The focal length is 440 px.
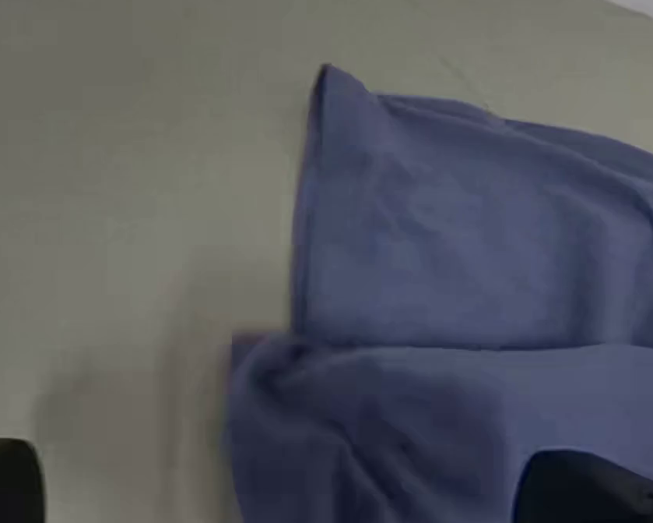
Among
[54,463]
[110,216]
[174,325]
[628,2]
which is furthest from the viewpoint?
[628,2]

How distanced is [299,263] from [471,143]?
12.5cm

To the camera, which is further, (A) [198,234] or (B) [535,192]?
(B) [535,192]

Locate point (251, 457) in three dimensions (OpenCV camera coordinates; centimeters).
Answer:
(-2.4, 6.6, 13.7)

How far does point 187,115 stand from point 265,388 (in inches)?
6.57

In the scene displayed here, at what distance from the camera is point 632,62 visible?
0.443 meters

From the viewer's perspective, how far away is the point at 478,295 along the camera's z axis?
189 mm

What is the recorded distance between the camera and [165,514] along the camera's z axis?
125 millimetres

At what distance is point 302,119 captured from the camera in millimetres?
250

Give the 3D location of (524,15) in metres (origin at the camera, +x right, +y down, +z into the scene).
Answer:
(0.249, -0.294, 0.453)

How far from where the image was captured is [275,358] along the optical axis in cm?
16.1

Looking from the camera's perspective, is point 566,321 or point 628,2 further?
point 628,2

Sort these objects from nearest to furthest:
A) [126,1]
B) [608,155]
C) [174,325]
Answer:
1. [174,325]
2. [608,155]
3. [126,1]

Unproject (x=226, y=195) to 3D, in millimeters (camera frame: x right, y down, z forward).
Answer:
(-48, -32, 207)

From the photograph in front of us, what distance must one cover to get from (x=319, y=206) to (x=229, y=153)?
2.35 inches

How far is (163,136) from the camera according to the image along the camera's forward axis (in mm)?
226

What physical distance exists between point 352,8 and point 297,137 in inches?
8.43

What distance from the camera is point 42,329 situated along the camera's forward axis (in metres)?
0.153

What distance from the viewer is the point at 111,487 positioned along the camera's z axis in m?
0.126

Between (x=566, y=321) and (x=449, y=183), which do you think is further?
(x=449, y=183)

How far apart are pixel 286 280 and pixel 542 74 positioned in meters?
0.321

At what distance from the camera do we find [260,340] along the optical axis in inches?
6.56

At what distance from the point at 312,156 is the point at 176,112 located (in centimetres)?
8.8
